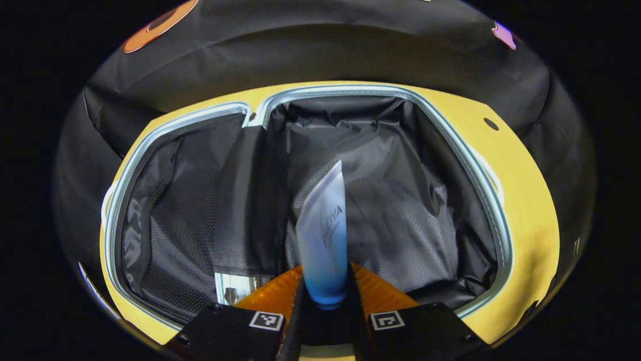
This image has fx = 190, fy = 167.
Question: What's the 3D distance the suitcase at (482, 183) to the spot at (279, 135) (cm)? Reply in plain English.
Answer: Going straight from the suitcase at (482, 183) to the spot at (279, 135) covers 23.0 cm.

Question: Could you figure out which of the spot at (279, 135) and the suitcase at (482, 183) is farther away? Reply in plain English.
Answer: Of the two, the spot at (279, 135) and the suitcase at (482, 183), the farther is the spot at (279, 135).

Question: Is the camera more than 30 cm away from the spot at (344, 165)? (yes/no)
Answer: no

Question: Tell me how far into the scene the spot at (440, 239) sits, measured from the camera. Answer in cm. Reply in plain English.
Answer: The distance from the camera to the spot at (440, 239) is 15.0 cm.

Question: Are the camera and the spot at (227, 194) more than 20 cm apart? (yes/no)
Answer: no

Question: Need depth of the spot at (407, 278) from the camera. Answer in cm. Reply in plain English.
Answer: The camera is separated from the spot at (407, 278) by 13.6 cm.

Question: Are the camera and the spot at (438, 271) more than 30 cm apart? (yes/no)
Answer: no

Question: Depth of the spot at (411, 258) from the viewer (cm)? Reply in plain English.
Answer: Relative to the camera, the spot at (411, 258) sits at a depth of 14.7 cm.

